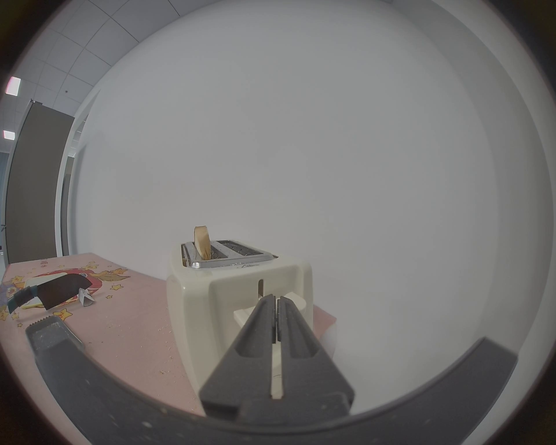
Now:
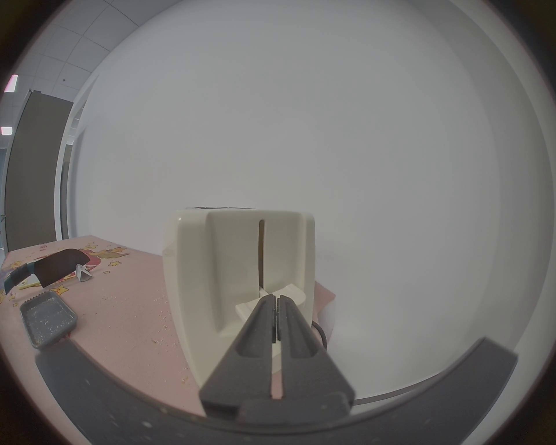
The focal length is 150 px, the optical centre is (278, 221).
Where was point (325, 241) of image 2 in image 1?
[324, 266]
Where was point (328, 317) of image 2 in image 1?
[330, 340]
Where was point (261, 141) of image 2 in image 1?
[258, 168]
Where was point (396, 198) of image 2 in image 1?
[393, 219]
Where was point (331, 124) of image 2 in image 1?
[327, 148]
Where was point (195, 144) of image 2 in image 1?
[193, 170]
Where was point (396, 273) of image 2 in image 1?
[395, 292]
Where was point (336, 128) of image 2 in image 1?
[331, 152]
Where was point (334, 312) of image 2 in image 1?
[336, 332]
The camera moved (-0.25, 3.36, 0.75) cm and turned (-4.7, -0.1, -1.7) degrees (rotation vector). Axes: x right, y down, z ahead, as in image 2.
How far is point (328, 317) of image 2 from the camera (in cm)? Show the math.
Same point in image 1: (330, 340)
Lens distortion: too large to triangulate
Depth ≈ 34.6 cm
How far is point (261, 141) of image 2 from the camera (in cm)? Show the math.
Same point in image 1: (258, 168)
Lens distortion: too large to triangulate
Depth ≈ 33.8 cm
